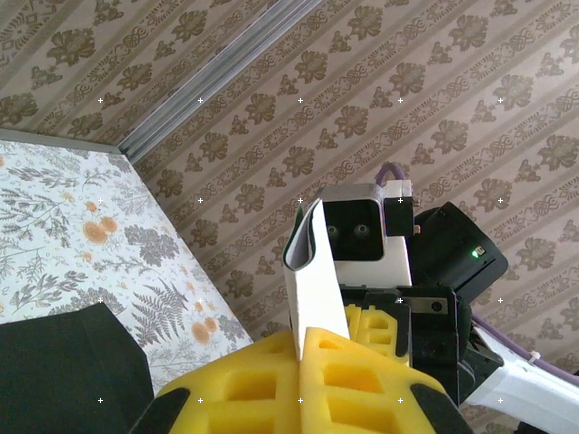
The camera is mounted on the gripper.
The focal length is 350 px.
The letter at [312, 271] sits 0.09 m from the camera.
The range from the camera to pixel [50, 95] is 0.54 m.
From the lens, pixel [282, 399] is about 0.06 m away.
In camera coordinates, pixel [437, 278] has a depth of 0.26 m.
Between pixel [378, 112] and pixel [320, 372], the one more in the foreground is pixel [320, 372].
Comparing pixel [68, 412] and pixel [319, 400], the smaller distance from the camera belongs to pixel [319, 400].
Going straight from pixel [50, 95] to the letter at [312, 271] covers 0.63 m.
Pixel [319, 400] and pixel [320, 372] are 0.01 m apart.
